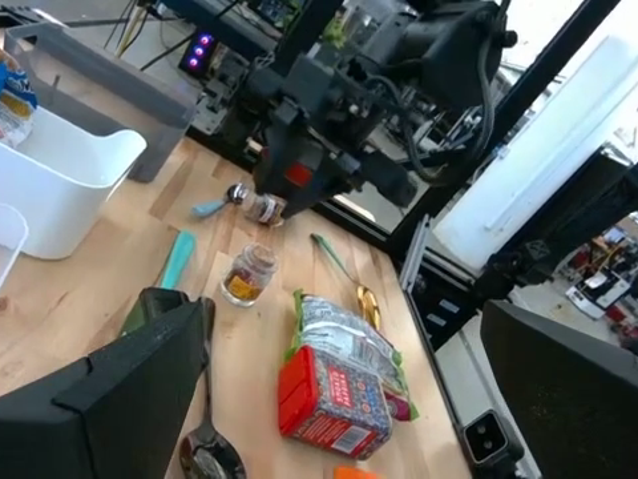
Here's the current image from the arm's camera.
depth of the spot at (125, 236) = 41.4 centimeters
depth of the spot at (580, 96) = 332.6 centimeters
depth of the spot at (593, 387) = 7.2 centimeters
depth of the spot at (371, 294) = 60.0 centimeters
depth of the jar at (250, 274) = 42.1 centimeters
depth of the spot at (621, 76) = 316.7 centimeters
